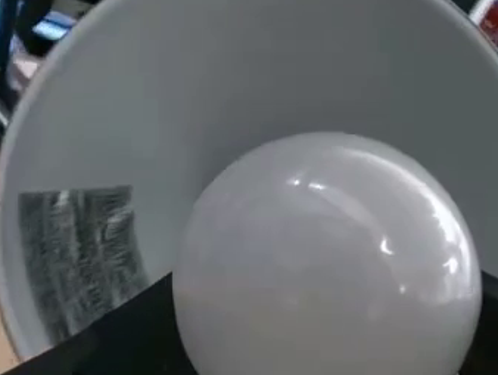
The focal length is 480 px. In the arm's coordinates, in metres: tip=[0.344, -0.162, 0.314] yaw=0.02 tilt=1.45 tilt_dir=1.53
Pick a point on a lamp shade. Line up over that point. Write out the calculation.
Lamp shade: pixel (97, 127)
Going straight down, the gripper lands: below the picture
Offset right in the picture ≈ -0.062 m
Offset up in the picture ≈ 0.027 m
Picture right, in the arm's axes = (cos(yaw), sin(yaw)) = (cos(0.02), sin(0.02)) = (1.000, 0.020)
Picture up, in the arm's axes = (-sin(yaw), cos(yaw)) = (-0.020, 1.000)
Move = offset right × picture right + offset up × picture up = -0.062 × (1.000, 0.020) + 0.027 × (-0.020, 1.000) = (-0.063, 0.026) m
Target = tip + move = (0.344, -0.162) + (-0.063, 0.026) = (0.281, -0.136) m
Distance to move = √((-0.063)² + 0.026²) = 0.068 m
Lined up to begin with (within 0.02 m)? 0.068 ≥ 0.02, so no
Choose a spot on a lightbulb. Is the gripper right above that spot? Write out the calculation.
Lightbulb: pixel (324, 281)
Going straight down, the gripper lands: below the picture
Offset right in the picture ≈ -0.013 m
Offset up in the picture ≈ -0.029 m (as if seen from straight overhead; perspective puts the point's pixel above the landing spot)
Picture right, in the arm's axes = (cos(yaw), sin(yaw)) = (cos(0.02), sin(0.02)) = (1.000, 0.020)
Picture up, in the arm's axes = (-sin(yaw), cos(yaw)) = (-0.020, 1.000)
Move = offset right × picture right + offset up × picture up = -0.013 × (1.000, 0.020) + (-0.029) × (-0.020, 1.000) = (-0.012, -0.029) m
Target = tip + move = (0.344, -0.162) + (-0.012, -0.029) = (0.332, -0.191) m
Distance to move = √((-0.012)² + (-0.029)²) = 0.031 m
Lined up (within 0.02 m)? 0.031 ≥ 0.02, so no
